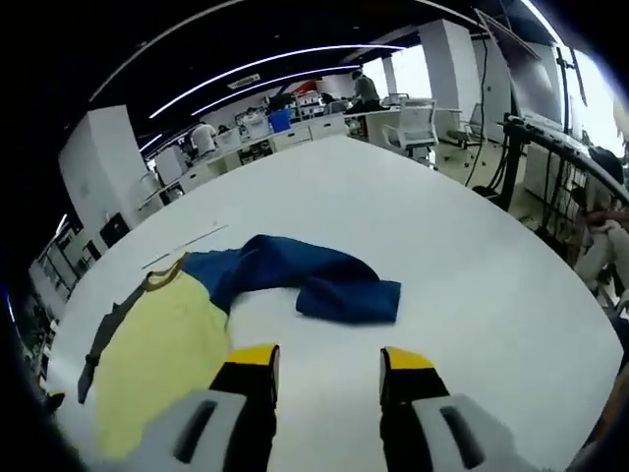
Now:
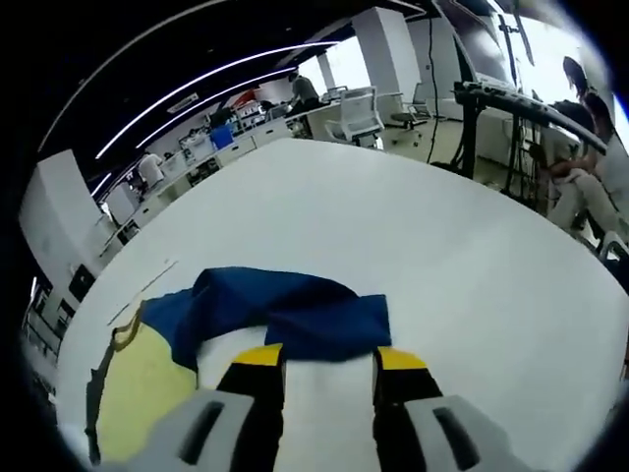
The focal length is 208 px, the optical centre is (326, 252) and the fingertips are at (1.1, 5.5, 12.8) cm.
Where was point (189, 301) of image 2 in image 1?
[235, 259]
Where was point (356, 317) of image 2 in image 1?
[374, 295]
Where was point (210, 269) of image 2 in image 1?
[263, 235]
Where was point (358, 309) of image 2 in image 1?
[377, 289]
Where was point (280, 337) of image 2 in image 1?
[310, 299]
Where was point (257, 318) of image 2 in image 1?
[294, 281]
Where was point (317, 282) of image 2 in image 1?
[350, 259]
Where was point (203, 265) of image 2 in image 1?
[256, 232]
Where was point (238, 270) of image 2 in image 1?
[287, 241]
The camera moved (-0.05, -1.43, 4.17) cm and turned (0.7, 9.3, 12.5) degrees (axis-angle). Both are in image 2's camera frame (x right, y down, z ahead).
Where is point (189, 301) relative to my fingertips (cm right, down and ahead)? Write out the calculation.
In image 1: (235, 259)
Lens distortion: too large to triangulate
Depth ≈ 20.0 cm
Right of the camera ≈ -16.0 cm
Down from the camera ≈ 5.8 cm
From the fingertips = (right, down, depth) - fingertips = (-16.0, 5.8, 20.0) - (1.1, 5.5, 12.8) = (-17.1, 0.3, 7.2) cm
Would the fingertips close on that exact spot? no
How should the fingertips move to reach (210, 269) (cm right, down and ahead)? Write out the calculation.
In image 1: (263, 235)
Lens distortion: too large to triangulate
Depth ≈ 19.5 cm
Right of the camera ≈ -12.2 cm
Down from the camera ≈ 1.9 cm
From the fingertips = (right, down, depth) - fingertips = (-12.2, 1.9, 19.5) - (1.1, 5.5, 12.8) = (-13.3, -3.6, 6.7) cm
Would the fingertips close on that exact spot? no
